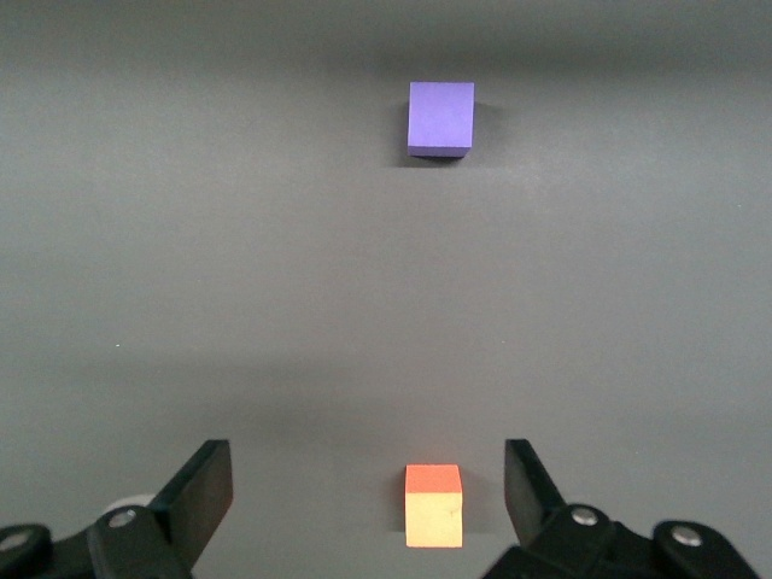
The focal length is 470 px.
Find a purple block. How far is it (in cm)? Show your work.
Location: (440, 117)
Edges: (439, 155), (442, 82)
Apparent size = sqrt((442 - 439)**2 + (155 - 82)**2) = 73 px
Real size ~ 6.8 cm
Depth = focal length * real size / apparent size = 470 * 6.8 / 73 = 43.8 cm
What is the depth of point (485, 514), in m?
0.554
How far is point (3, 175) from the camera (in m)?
0.535
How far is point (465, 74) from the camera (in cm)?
49.2
